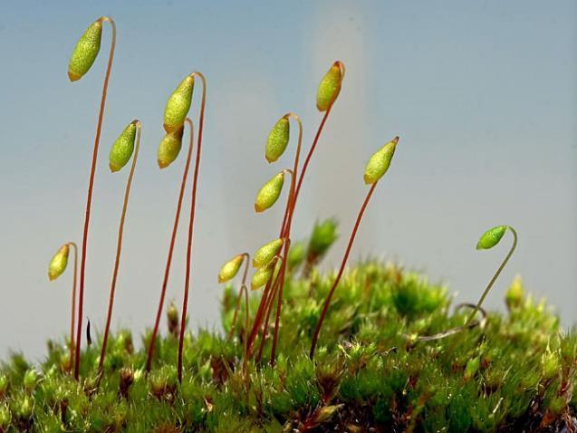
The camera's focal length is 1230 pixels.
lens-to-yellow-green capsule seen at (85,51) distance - 58 mm.
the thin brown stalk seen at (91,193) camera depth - 59 mm.
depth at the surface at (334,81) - 58 mm.
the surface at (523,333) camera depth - 74 mm.
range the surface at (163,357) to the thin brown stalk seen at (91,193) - 13 mm.
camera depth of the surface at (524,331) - 74 mm.
